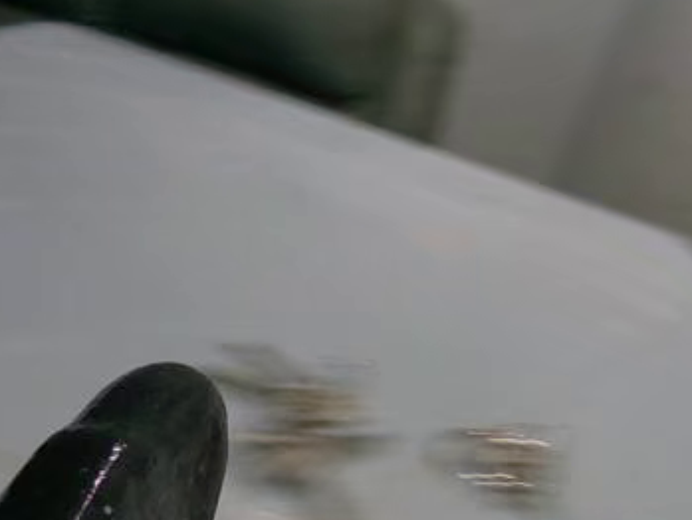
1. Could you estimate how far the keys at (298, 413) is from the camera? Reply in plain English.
The distance between the lens and the keys at (298, 413) is 301 millimeters.
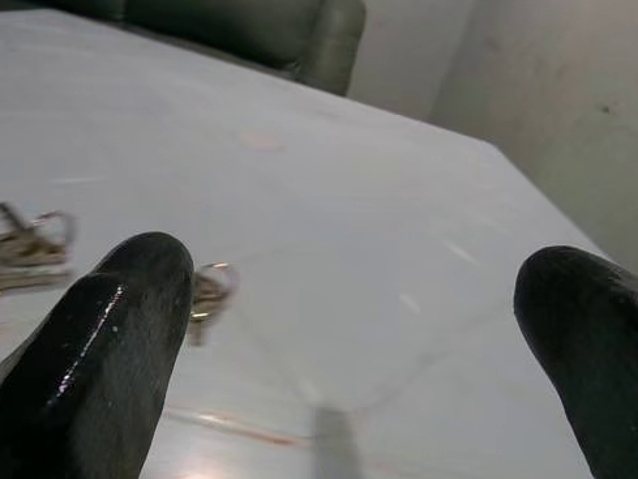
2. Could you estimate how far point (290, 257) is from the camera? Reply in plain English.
The distance between the lens and point (290, 257) is 324 millimeters.
